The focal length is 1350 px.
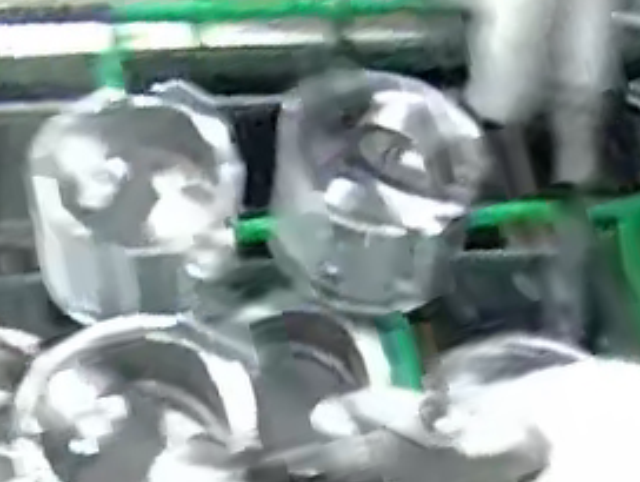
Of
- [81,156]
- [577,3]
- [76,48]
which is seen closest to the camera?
[577,3]

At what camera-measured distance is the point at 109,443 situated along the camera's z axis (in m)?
0.577

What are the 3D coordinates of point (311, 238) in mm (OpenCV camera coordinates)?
(-4, -1, 651)

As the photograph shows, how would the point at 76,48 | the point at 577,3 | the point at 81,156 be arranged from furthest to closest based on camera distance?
the point at 76,48 → the point at 81,156 → the point at 577,3

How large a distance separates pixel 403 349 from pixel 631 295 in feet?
0.406

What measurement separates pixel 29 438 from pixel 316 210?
17.7 centimetres

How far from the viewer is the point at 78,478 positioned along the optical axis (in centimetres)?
55.6

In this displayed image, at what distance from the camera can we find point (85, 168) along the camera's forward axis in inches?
25.28

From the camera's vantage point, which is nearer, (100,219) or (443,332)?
(100,219)

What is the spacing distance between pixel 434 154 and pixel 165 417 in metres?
0.184

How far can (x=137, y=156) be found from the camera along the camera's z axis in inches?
25.77

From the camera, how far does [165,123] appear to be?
652 millimetres

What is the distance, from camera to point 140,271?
25.13 inches

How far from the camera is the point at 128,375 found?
60.1 centimetres

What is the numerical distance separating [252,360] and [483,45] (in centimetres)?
22.3

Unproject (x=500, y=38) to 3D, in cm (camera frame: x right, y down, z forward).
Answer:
(7.0, -7.9, 52.9)

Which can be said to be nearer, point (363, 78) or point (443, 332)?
point (363, 78)

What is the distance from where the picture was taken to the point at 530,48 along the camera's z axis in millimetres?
527

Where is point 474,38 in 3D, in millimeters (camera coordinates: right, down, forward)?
(61, -80, 537)

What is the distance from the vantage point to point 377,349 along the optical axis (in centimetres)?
67.2

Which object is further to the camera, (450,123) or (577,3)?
(450,123)

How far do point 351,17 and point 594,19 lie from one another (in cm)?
27.1

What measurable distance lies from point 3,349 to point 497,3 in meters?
0.306
